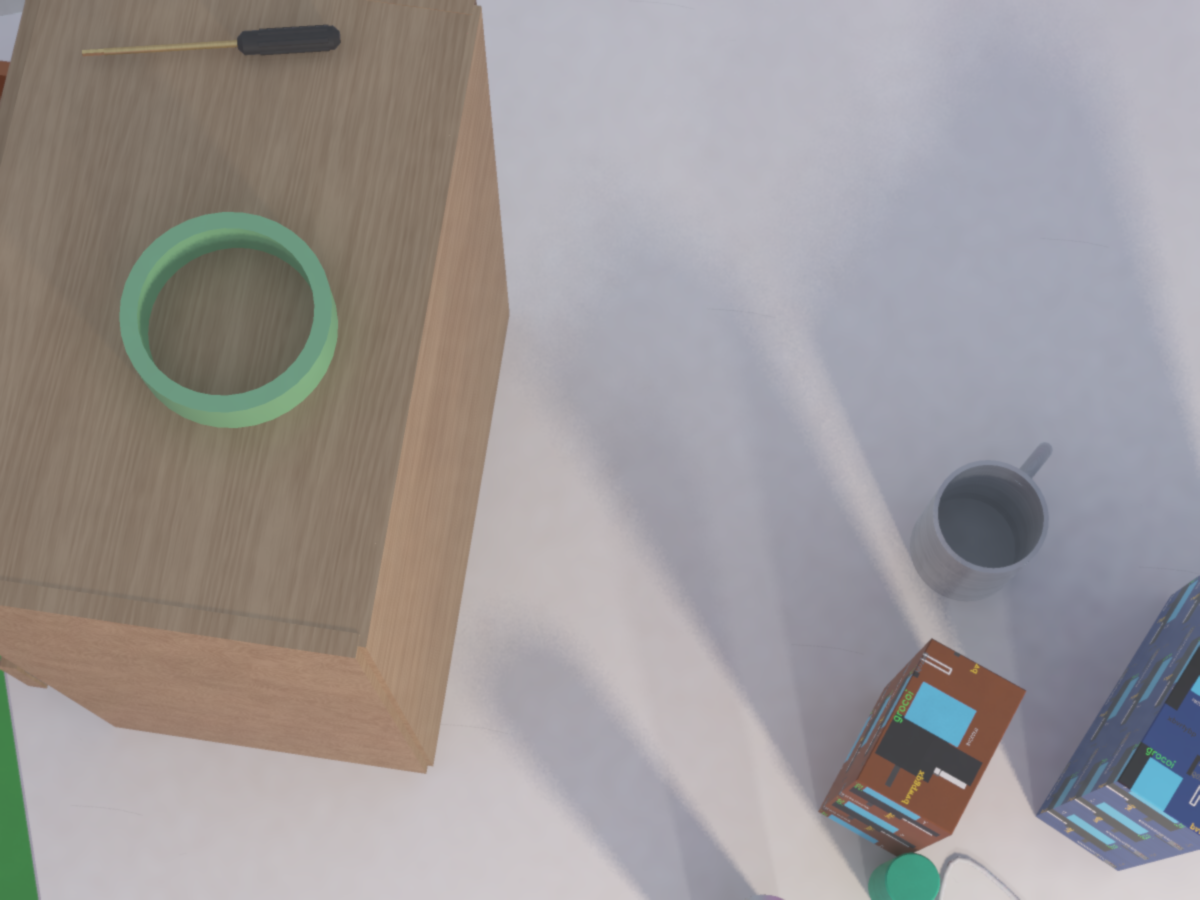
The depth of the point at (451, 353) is 104.3 cm.
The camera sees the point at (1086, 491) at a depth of 134.4 cm.
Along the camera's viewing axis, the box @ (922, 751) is 111.8 cm out.
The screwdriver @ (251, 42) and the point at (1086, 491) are 66.2 cm apart.
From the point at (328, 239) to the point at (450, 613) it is 38.7 cm.
